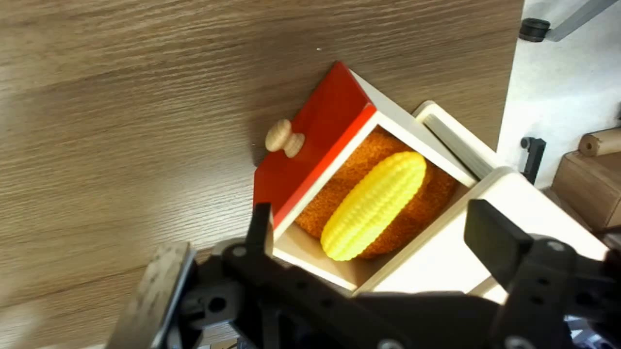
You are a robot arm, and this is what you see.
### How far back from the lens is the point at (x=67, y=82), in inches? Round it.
I'd say 10 inches.

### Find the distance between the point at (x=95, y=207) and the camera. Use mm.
It's roughly 303 millimetres from the lens.

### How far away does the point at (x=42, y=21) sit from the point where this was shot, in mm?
Somewhere near 220 millimetres.

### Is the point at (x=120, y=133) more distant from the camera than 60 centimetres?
No.

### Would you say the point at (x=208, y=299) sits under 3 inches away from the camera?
No.

